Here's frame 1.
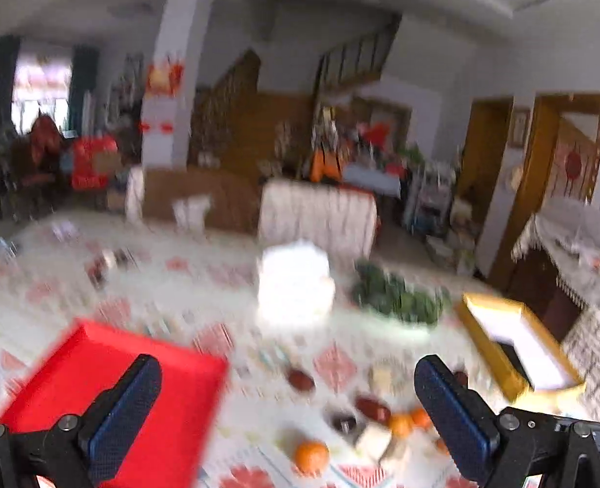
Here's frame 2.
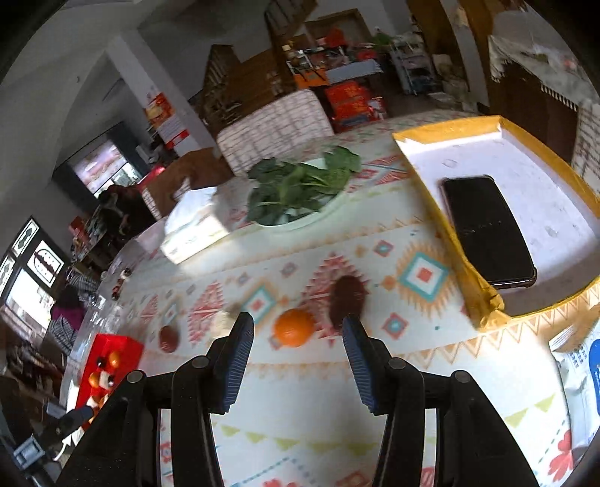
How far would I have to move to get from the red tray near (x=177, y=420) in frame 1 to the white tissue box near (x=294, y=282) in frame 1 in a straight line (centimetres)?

about 31.7 cm

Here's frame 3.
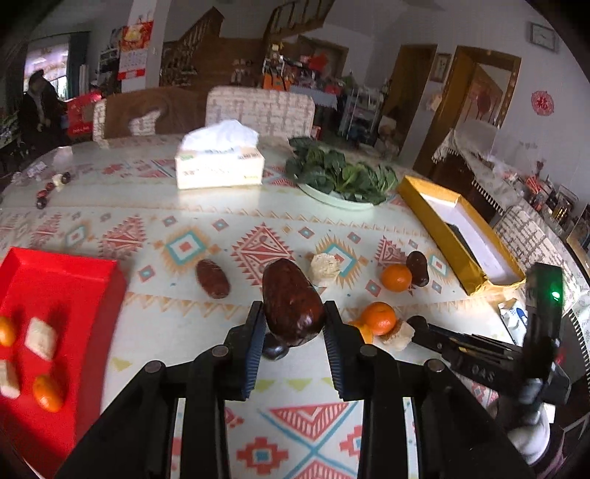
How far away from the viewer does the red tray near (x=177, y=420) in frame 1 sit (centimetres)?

about 28.0 cm

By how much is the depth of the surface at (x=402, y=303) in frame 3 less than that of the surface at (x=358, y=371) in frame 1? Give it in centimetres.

17.3 cm

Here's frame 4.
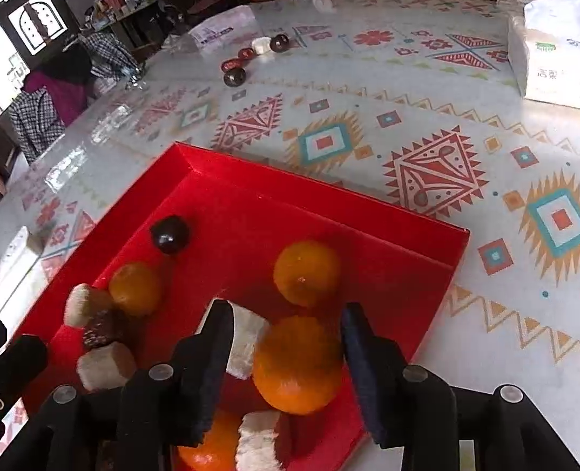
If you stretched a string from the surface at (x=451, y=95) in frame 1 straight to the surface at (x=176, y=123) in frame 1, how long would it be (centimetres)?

about 414.8 cm

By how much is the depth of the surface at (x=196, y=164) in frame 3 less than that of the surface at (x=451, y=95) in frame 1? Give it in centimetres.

371.6 cm

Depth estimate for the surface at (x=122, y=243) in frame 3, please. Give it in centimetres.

about 22.4 cm

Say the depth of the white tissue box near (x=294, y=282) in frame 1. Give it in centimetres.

about 53.6 cm

